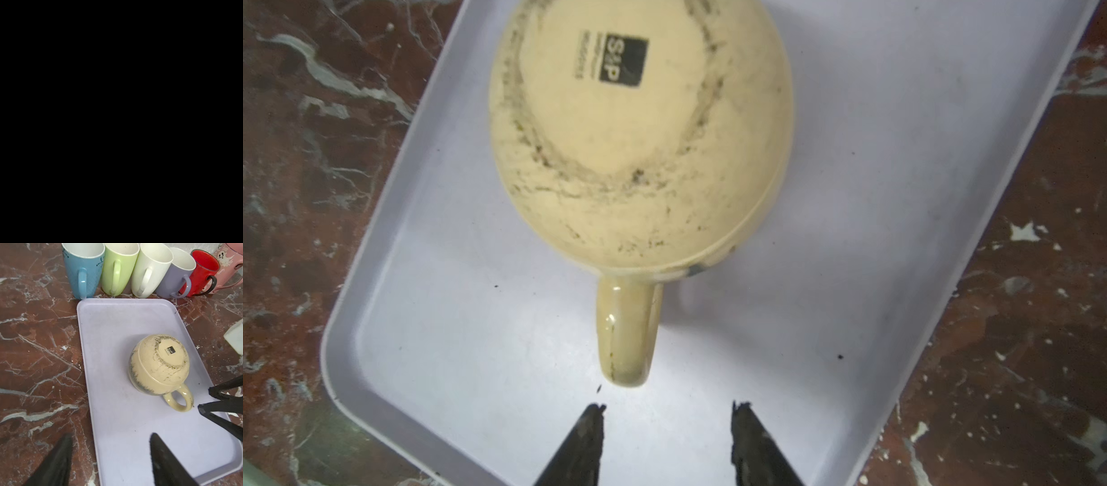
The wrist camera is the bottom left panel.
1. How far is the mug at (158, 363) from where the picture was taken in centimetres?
20.4 cm
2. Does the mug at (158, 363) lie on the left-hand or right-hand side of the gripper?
Right
